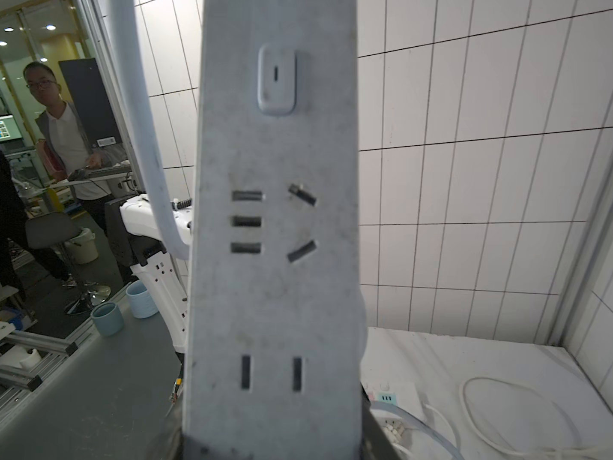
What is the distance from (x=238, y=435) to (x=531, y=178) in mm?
730

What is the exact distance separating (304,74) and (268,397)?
7.9 centimetres

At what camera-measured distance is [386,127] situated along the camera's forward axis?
2.056ft

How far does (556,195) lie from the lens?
24.84 inches

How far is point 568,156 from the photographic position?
60.1 centimetres

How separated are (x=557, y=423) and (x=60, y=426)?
99.2 cm

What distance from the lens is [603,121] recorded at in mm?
570

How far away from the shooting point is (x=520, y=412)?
1.949 feet

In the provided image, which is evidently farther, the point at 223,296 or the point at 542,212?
the point at 542,212

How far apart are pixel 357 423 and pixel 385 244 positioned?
68.6 centimetres

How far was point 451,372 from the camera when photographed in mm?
671

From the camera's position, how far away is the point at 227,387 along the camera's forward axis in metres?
0.07

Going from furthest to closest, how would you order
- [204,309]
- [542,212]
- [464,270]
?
[464,270]
[542,212]
[204,309]

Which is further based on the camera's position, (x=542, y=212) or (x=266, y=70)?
(x=542, y=212)

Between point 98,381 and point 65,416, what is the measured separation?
0.293ft

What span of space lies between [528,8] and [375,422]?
2.200ft

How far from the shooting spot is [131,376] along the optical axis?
2.198 ft

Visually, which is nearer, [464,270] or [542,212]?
[542,212]

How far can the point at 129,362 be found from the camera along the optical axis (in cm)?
70.9

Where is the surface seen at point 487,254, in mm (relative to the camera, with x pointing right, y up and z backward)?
(399, -52, -703)

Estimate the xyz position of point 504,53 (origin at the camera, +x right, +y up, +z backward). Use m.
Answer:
(0.335, 0.282, -0.547)

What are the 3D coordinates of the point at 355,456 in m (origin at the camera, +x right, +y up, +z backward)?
(0.012, -0.052, -0.072)

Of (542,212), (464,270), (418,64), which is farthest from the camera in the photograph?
(464,270)
